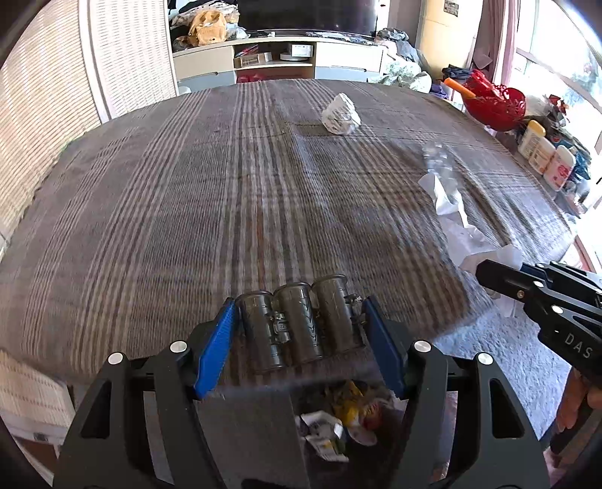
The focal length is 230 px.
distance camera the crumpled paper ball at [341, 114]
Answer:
around 23.2 cm
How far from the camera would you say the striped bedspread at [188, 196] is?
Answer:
around 17.9 cm
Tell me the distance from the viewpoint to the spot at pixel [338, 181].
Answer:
around 19.3 cm
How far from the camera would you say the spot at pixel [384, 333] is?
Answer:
around 8.4 cm
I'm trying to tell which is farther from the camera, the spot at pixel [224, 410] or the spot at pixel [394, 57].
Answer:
the spot at pixel [394, 57]
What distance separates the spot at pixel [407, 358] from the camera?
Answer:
around 6.8 cm
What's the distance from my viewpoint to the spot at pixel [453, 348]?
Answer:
around 11.0 cm
